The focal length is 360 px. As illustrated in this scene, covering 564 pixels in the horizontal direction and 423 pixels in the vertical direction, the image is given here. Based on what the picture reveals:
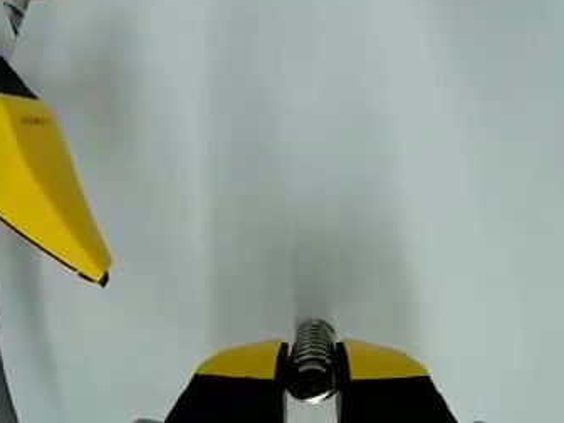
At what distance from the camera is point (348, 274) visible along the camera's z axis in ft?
0.487

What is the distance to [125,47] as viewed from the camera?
175mm

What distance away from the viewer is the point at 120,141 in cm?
16.7

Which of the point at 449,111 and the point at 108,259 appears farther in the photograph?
the point at 449,111

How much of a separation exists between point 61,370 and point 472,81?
26.8 centimetres

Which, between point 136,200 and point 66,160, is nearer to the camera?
point 66,160

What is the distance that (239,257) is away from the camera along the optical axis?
0.505 feet

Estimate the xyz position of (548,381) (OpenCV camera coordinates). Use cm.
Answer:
(13.4, 9.2, 13.0)

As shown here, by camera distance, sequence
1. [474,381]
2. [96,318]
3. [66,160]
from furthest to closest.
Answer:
[96,318] → [474,381] → [66,160]

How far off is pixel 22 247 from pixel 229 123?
142 millimetres

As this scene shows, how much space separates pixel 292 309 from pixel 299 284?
1.1cm

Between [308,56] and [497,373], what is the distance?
0.181m

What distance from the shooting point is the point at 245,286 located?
152mm

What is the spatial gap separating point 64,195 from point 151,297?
10.1 cm

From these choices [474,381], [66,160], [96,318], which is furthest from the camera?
[96,318]

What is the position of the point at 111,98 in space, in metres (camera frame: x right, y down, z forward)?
(-0.093, -0.060, 0.171)

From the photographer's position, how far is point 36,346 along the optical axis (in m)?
0.159

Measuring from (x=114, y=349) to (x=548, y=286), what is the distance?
0.707ft

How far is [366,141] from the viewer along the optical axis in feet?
0.507

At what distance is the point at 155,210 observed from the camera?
0.160m

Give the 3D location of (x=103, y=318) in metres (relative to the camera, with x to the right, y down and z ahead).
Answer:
(-0.089, 0.054, 0.157)

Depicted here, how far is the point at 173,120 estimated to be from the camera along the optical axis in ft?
0.542
